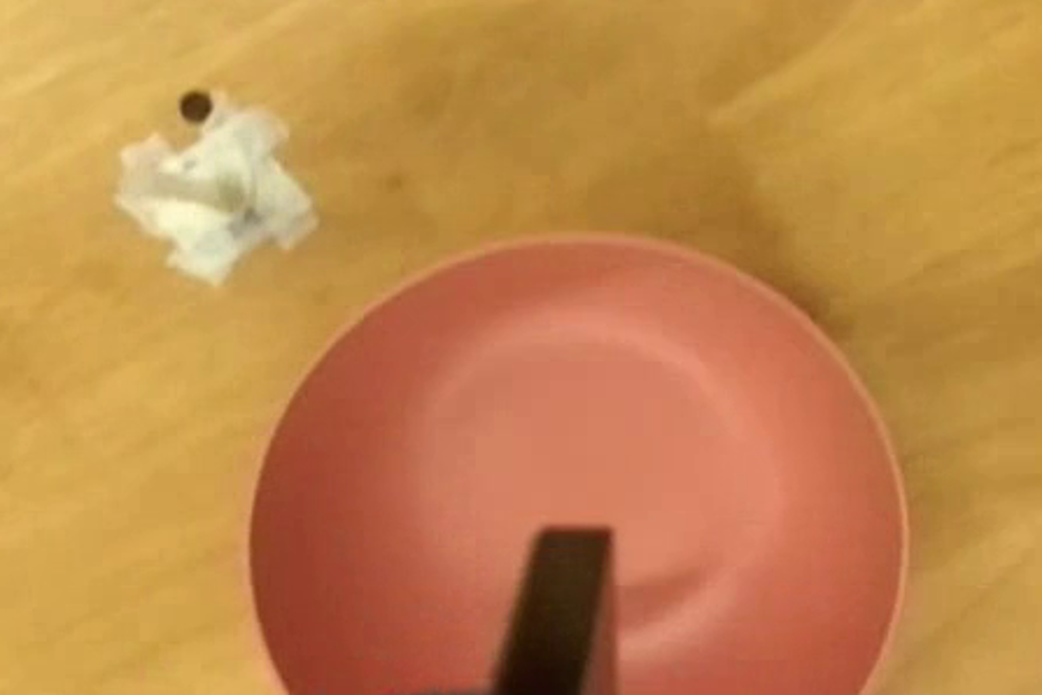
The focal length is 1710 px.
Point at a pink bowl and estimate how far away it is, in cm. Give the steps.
Location: (576, 383)
Opposite edges: (277, 426), (898, 602)
Span in the image = sqrt((898 - 277)^2 + (602 - 426)^2) = 645 px
True span: about 16.8 cm
Distance = focal length * true span / span in the image = 1710 * 16.8 / 645 = 44.5 cm
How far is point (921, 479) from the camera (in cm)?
51.0
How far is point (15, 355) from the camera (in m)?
0.474
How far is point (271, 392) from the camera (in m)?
0.484
